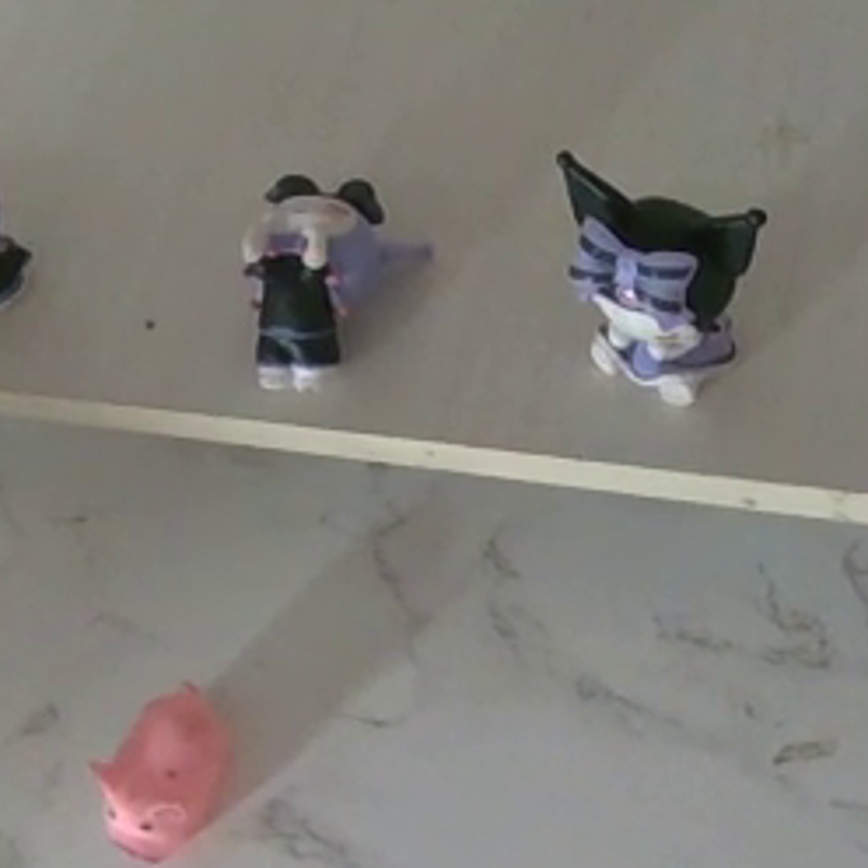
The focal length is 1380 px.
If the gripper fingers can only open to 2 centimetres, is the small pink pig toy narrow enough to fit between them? no
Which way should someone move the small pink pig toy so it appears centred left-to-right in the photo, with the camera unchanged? right
